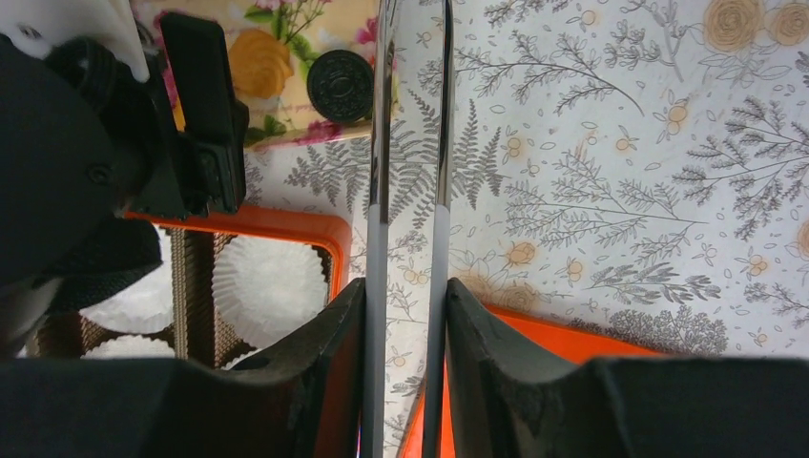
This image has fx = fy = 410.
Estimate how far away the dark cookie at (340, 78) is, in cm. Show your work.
Physical size ≈ 4.7 cm
Edge pixels: (340, 50), (340, 124)
Size in the image = 124 − 50 = 74 px
Distance from the camera = focal length × physical size / size in the image = 410 × 4.7 / 74 = 26.0 cm
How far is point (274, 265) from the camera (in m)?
0.311
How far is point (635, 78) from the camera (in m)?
0.284
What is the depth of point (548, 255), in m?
0.320
